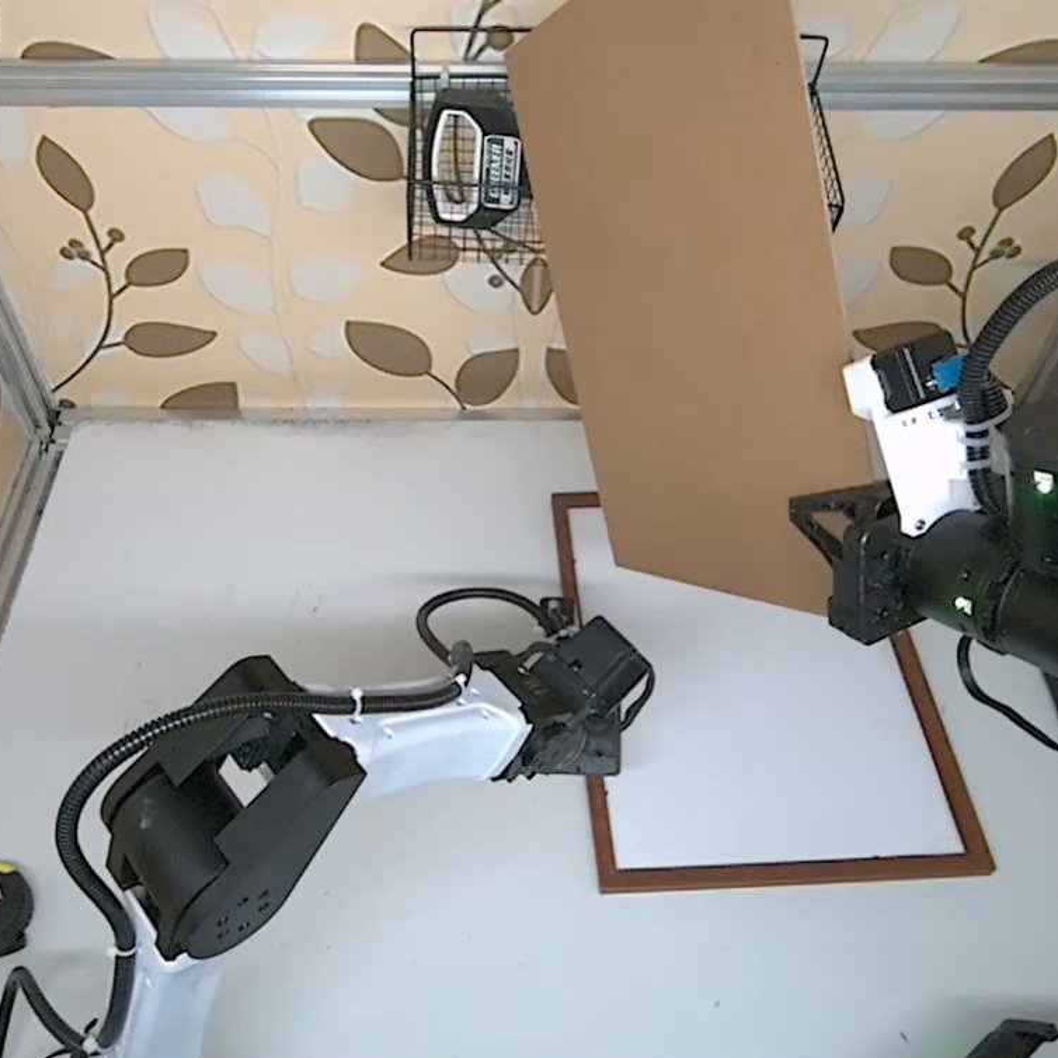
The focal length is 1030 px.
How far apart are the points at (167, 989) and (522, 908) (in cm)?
39.1
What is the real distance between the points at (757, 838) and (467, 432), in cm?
55.7
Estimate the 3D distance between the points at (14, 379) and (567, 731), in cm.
83.4
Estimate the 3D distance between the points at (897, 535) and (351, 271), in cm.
74.2
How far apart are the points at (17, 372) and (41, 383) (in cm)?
3.7
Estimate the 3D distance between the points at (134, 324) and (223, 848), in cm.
81.1
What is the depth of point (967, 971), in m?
0.884
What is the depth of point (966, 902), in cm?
89.0
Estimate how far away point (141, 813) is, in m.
0.522
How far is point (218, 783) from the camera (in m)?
0.558
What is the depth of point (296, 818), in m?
0.497
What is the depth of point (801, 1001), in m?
0.838
